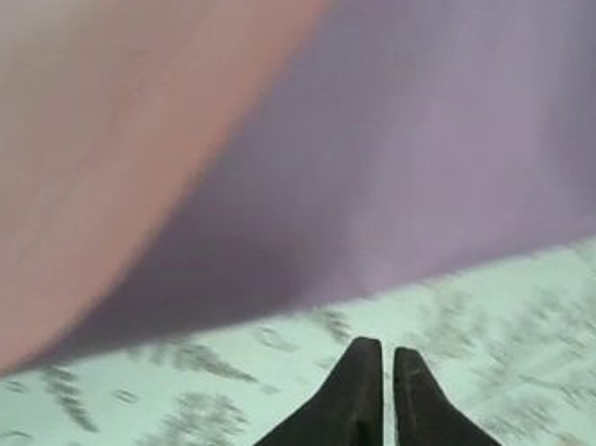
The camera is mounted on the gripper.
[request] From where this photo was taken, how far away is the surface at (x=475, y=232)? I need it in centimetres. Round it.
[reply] Roughly 21 centimetres.
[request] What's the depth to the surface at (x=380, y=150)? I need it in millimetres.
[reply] Roughly 195 millimetres.
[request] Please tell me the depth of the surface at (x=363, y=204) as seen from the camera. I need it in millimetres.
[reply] Roughly 196 millimetres.
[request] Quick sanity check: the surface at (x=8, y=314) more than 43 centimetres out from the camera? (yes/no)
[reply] No.
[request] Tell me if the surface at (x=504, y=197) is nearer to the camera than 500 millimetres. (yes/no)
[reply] Yes.
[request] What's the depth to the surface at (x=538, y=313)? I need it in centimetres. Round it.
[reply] Roughly 23 centimetres.
